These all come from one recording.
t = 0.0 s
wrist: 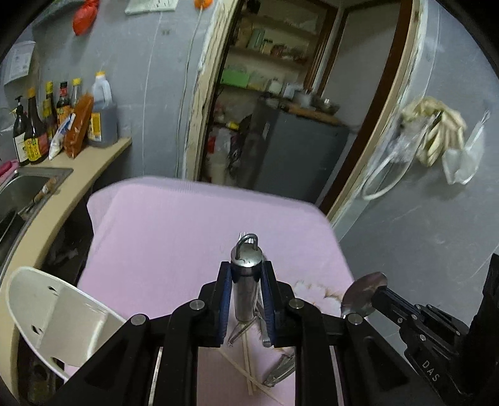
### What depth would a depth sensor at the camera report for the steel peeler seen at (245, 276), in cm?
10.9

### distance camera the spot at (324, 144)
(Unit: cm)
106.7

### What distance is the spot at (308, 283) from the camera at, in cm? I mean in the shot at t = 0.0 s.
31.6

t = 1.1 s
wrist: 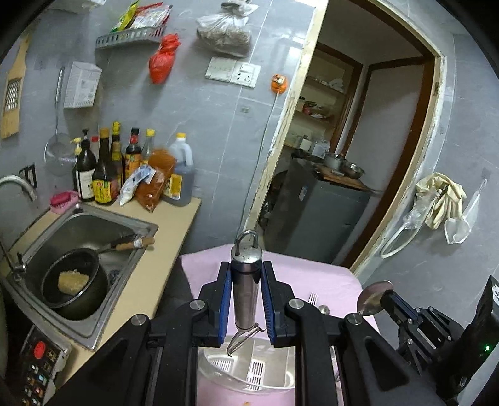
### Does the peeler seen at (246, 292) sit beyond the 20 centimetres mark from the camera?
no

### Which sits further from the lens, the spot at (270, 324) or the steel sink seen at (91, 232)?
steel sink seen at (91, 232)

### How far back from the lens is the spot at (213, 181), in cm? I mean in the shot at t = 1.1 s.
73.9

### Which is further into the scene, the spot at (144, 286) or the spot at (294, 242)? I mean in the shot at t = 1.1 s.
spot at (294, 242)

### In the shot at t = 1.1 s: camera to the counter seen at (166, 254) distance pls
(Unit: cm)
47.0

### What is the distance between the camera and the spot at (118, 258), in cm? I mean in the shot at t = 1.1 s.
43.6

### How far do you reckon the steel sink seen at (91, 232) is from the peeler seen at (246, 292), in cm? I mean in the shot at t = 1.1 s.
63.6

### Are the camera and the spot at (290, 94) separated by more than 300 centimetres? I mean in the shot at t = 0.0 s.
no

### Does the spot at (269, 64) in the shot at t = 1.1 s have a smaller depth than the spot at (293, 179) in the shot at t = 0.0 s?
yes

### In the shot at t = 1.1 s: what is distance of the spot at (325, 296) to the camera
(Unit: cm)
48.7

